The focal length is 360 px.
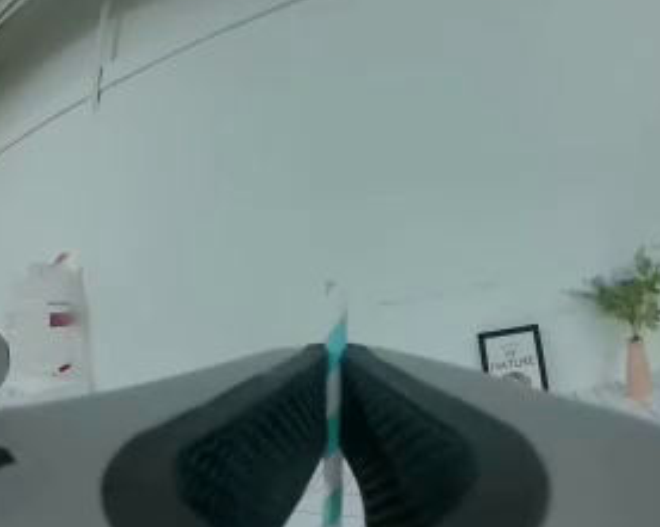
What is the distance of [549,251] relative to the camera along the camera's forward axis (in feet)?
2.932

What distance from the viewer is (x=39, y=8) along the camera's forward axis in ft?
6.584

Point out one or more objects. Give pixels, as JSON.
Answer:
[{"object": "teal-and-white striped straw", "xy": [330, 511]}]

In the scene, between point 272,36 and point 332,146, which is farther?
point 272,36

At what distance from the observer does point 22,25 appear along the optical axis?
209.6 centimetres

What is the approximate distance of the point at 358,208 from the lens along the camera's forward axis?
1.080 meters

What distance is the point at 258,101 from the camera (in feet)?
3.982

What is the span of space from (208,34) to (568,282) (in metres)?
1.640

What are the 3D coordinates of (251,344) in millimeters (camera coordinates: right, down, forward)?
(-255, 270, 1199)

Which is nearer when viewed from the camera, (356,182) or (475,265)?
(475,265)

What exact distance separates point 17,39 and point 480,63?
3.582 m

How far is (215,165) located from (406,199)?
71.6cm

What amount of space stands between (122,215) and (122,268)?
0.743 feet

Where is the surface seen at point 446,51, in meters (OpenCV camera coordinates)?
(0.380, -0.659, 0.978)

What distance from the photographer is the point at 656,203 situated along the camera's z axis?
78.5 centimetres

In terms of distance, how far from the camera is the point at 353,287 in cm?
108.1

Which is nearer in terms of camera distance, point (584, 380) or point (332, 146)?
point (584, 380)

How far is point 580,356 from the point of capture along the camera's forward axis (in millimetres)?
865
